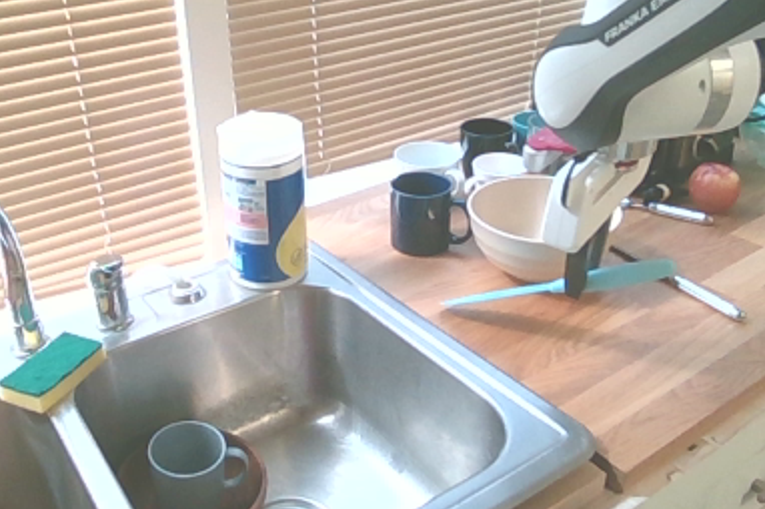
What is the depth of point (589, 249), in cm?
80.7
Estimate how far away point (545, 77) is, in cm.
63.7
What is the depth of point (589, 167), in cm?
74.2
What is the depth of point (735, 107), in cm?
62.8
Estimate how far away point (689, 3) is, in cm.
51.2
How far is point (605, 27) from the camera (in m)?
0.581
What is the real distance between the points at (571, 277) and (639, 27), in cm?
36.3
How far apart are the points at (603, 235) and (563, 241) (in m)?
0.120
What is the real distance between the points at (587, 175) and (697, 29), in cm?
23.9
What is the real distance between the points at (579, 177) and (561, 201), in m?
0.028
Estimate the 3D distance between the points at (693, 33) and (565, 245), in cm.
27.7
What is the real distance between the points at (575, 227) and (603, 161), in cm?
7.5
